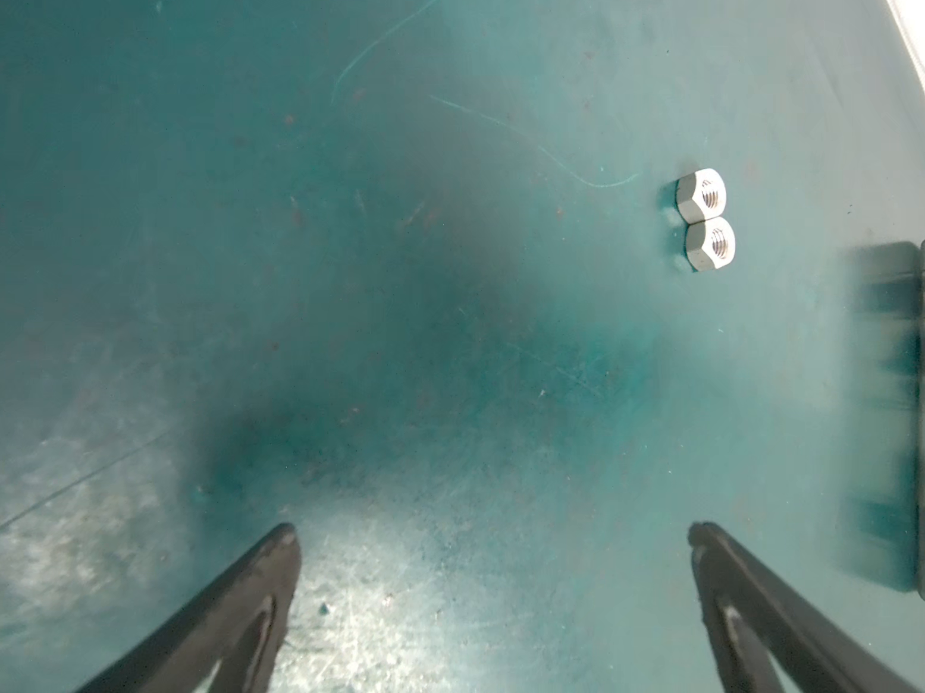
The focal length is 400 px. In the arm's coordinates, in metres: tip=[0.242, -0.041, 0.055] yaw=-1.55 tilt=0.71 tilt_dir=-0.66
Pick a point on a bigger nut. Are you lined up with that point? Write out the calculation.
Bigger nut: at (712, 233)
Going straight down, the gripper lands at: (422, 494)
Error right in the picture ≈ 0.144 m
Error up in the picture ≈ 0.099 m
Picture right, in the arm's axes = (cos(yaw), sin(yaw)) = (cos(-1.55), sin(-1.55)) = (0.021, -1.000)
Picture up, in the arm's axes = (-sin(yaw), cos(yaw)) = (1.000, 0.021)
Move = error right × picture right + error up × picture up = 0.144 × (0.021, -1.000) + 0.099 × (1.000, 0.021) = (0.102, -0.142) m
Target = tip + move = (0.242, -0.041) + (0.102, -0.142) = (0.344, -0.183) m
Length of the move = √(0.102² + (-0.142)²) = 0.175 m
Lined up (within 0.02 m)? 0.175 ≥ 0.02, so no
